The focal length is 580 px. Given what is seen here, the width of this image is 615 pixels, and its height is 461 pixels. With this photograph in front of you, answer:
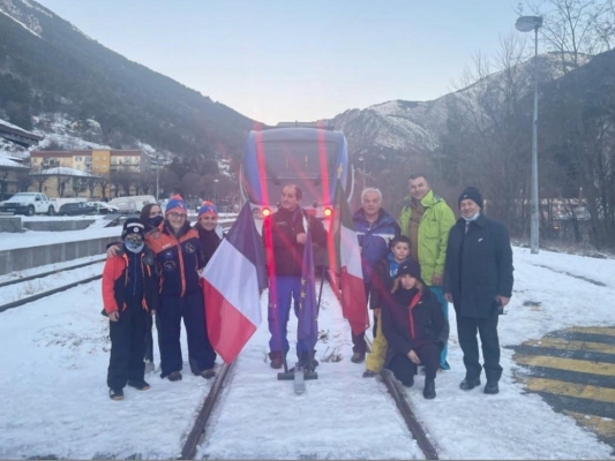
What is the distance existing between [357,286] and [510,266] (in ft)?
5.28

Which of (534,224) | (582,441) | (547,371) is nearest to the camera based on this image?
(582,441)

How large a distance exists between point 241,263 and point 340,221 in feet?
3.97

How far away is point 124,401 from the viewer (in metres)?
5.15

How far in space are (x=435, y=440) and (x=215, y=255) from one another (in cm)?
288

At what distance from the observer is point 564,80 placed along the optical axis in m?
29.7

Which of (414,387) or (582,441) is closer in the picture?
(582,441)

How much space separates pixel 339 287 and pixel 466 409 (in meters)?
2.06

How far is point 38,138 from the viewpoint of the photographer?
71.6 feet

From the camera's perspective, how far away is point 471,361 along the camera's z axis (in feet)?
18.2

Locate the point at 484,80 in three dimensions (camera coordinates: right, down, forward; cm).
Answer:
(1108, -946, 3654)

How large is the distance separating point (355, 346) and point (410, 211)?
1650mm

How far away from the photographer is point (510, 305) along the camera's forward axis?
9.68 metres

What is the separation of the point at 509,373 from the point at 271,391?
252 centimetres

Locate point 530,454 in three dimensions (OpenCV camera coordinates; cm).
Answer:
(156, 158, 409)

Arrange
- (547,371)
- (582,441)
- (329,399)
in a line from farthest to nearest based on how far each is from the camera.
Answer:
(547,371) → (329,399) → (582,441)

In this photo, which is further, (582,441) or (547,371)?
(547,371)

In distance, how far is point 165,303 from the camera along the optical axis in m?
5.83

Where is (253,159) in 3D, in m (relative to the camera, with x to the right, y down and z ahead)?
(-1.25, -1.64, 13.34)

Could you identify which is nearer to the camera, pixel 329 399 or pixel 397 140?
pixel 329 399

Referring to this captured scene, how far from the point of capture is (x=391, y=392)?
538cm

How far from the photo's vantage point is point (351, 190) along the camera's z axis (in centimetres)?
1354

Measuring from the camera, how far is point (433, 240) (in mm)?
5807
